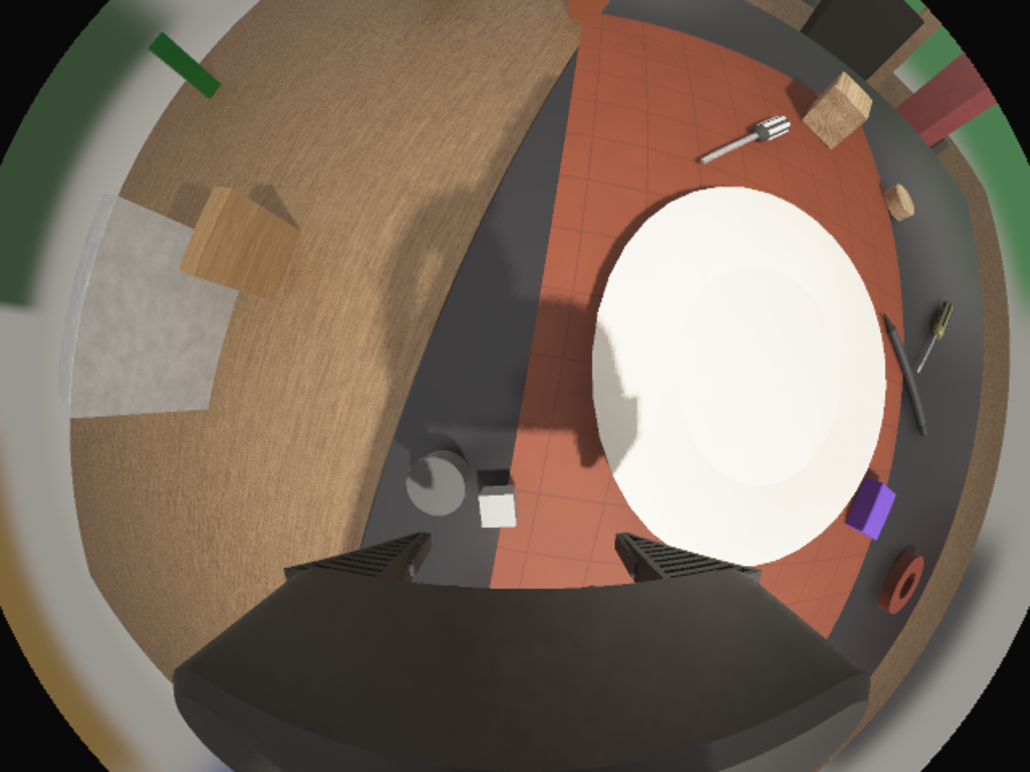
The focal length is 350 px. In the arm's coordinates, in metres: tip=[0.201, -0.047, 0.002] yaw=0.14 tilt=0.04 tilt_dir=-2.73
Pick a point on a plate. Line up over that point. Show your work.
Plate: pixel (737, 375)
Going straight down, the gripper lands at: (527, 504)
Gap right in the image ≈ 0.128 m
Gap up in the image ≈ 0.075 m
Image right, in the arm's axes = (cos(yaw), sin(yaw)) = (cos(0.14), sin(0.14)) = (0.990, 0.140)
Image up, in the arm's axes = (-sin(yaw), cos(yaw)) = (-0.140, 0.990)
Move = gap right * image right + gap up * image up = 0.128 * (0.990, 0.140) + 0.075 * (-0.140, 0.990) = (0.116, 0.092) m
Goal = tip + move = (0.201, -0.047) + (0.116, 0.092) = (0.317, 0.045) m
Length of the move = sqrt(0.116^2 + 0.092^2) = 0.148 m
Lined up before moving (within 0.02 m)? 0.148 >= 0.02, so no
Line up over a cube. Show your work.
Cube: pixel (498, 505)
Going straight down, the gripper lands at: (527, 504)
Gap right in the image ≈ -0.014 m
Gap up in the image ≈ 0.006 m
Image right, in the arm's axes = (cos(yaw), sin(yaw)) = (cos(0.14), sin(0.14)) = (0.990, 0.140)
Image up, in the arm's axes = (-sin(yaw), cos(yaw)) = (-0.140, 0.990)
Move = gap right * image right + gap up * image up = -0.014 * (0.990, 0.140) + 0.006 * (-0.140, 0.990) = (-0.015, 0.004) m
Goal = tip + move = (0.201, -0.047) + (-0.015, 0.004) = (0.186, -0.043) m
Length of the move = sqrt((-0.015)^2 + 0.004^2) = 0.016 m
Lined up before moving (within 0.02 m)? 0.016 < 0.02, so yes
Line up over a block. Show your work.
Block: pixel (871, 509)
Going straight down, the gripper lands at: (527, 504)
Gap right in the image ≈ 0.268 m
Gap up in the image ≈ -0.026 m
Image right, in the arm's axes = (cos(yaw), sin(yaw)) = (cos(0.14), sin(0.14)) = (0.990, 0.140)
Image up, in the arm's axes = (-sin(yaw), cos(yaw)) = (-0.140, 0.990)
Move = gap right * image right + gap up * image up = 0.268 * (0.990, 0.140) + (-0.026) * (-0.140, 0.990) = (0.269, 0.012) m
Goal = tip + move = (0.201, -0.047) + (0.269, 0.012) = (0.470, -0.035) m
Length of the move = sqrt(0.269^2 + 0.012^2) = 0.269 m
Lined up before moving (within 0.02 m)? 0.269 >= 0.02, so no
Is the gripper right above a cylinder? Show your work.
Cylinder: pixel (438, 483)
Going straight down, the gripper lands at: (527, 504)
Gap right in the image ≈ -0.046 m
Gap up in the image ≈ 0.018 m
Image right, in the arm's axes = (cos(yaw), sin(yaw)) = (cos(0.14), sin(0.14)) = (0.990, 0.140)
Image up, in the arm's axes = (-sin(yaw), cos(yaw)) = (-0.140, 0.990)
Move = gap right * image right + gap up * image up = -0.046 * (0.990, 0.140) + 0.018 * (-0.140, 0.990) = (-0.048, 0.011) m
Goal = tip + move = (0.201, -0.047) + (-0.048, 0.011) = (0.153, -0.036) m
Length of the move = sqrt((-0.048)^2 + 0.011^2) = 0.049 m
Lined up (within 0.02 m)? 0.049 >= 0.02, so no
